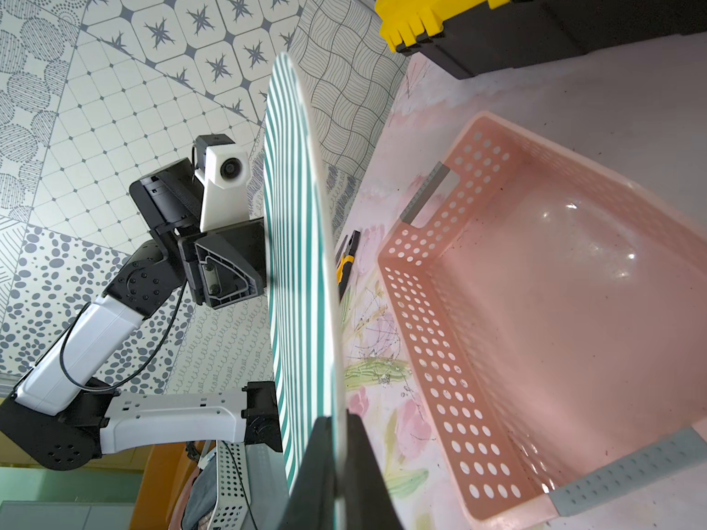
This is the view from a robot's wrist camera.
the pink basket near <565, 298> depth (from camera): 11.5 inches
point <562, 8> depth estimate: 11.3 inches
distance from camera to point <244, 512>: 27.0 inches
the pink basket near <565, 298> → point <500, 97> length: 11.1 inches
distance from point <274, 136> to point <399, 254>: 11.2 inches
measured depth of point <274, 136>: 6.6 inches
